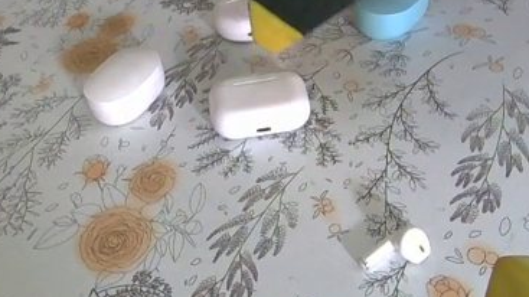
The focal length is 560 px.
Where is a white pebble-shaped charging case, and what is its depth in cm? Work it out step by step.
Location: (124, 85)
Opposite edges: (94, 116), (156, 54)
Apparent size = sqrt((156 - 94)^2 + (116 - 54)^2) = 88 px
Real size: about 5.8 cm
Depth = focal length * real size / apparent size = 560 * 5.8 / 88 = 36.9 cm
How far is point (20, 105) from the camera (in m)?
0.399
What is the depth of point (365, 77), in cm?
36.1
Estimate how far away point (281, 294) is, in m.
0.258
